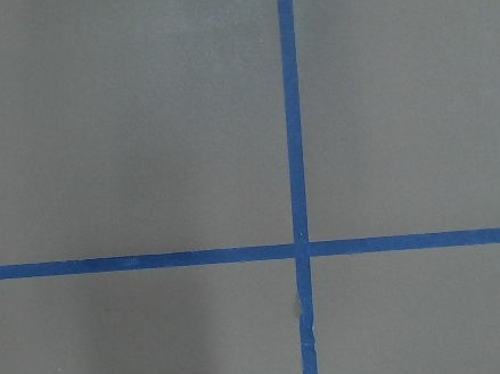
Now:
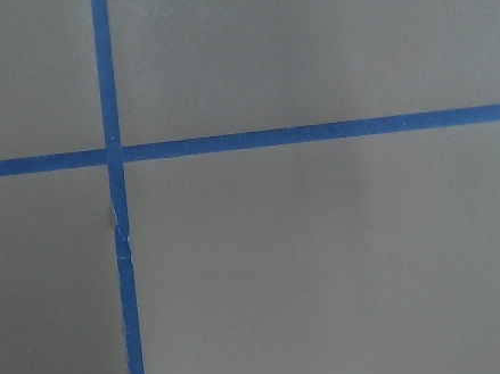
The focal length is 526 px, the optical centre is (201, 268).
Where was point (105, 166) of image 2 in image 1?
[293, 259]
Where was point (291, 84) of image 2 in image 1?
[473, 189]
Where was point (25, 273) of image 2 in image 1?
[215, 354]
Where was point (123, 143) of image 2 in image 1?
[311, 239]
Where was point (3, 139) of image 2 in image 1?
[200, 231]
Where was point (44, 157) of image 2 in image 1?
[237, 249]
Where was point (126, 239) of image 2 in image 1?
[311, 327]
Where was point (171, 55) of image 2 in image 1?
[359, 159]
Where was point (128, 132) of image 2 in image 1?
[316, 230]
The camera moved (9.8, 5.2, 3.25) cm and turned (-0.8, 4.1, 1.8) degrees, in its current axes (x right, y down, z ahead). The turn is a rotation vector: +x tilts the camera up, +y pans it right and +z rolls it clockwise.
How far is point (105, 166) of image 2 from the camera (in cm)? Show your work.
Match in image 1: (293, 259)
Lens distortion: small
With the camera's turn undone = (293, 259) rotated by (0.8, -4.1, -1.8) degrees = (254, 250)
Parallax in x = 254 - 105 = 149 px
Pixels from centre = 254 - 201 = 53 px
Depth = (focal length × move right - pixels from centre × move ahead) / parallax = (526 × 9.8 - 53 × 3.25) / 149 = (5154.8 - 172.25) / 149 = 4982.55 / 149 = 33.4 cm
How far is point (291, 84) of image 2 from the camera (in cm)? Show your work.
Match in image 1: (473, 189)
Lens distortion: small
With the camera's turn undone = (473, 189) rotated by (0.8, -4.1, -1.8) degrees = (425, 177)
Parallax in x = 425 - 291 = 134 px
Pixels from centre = 425 - 201 = 224 px
Depth = (focal length × move right - pixels from centre × move ahead) / parallax = (526 × 9.8 - 224 × 3.25) / 134 = (5154.8 - 728) / 134 = 4426.8 / 134 = 33.0 cm
